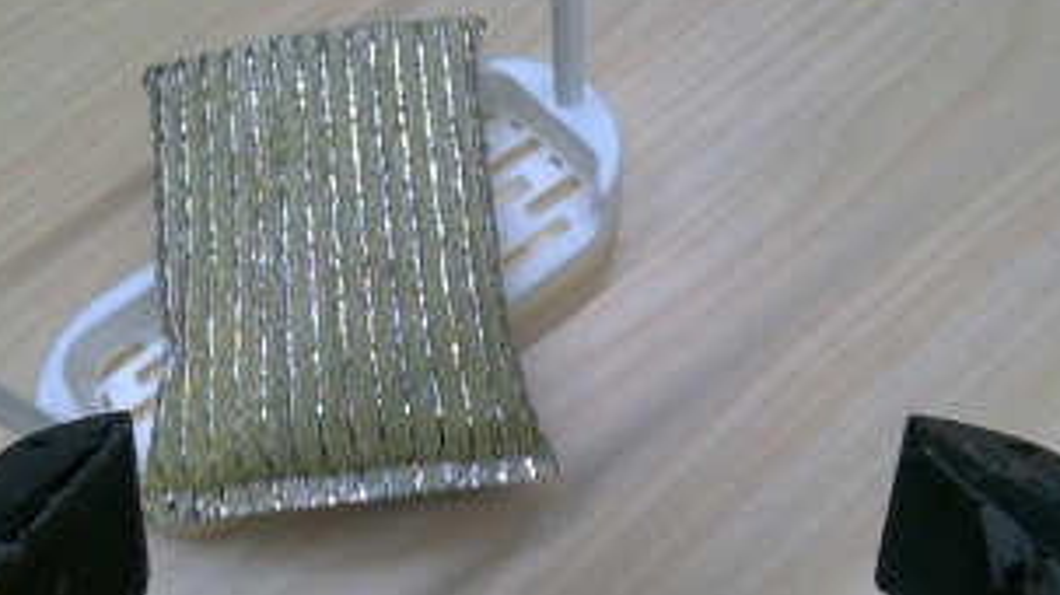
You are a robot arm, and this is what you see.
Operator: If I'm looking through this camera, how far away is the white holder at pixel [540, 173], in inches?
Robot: 8.1
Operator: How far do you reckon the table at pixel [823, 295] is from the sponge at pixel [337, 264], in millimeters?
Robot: 125
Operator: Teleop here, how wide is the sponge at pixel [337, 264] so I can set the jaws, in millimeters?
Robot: 83
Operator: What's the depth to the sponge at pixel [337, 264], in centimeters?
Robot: 18.3
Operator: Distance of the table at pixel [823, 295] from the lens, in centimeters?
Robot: 19.6
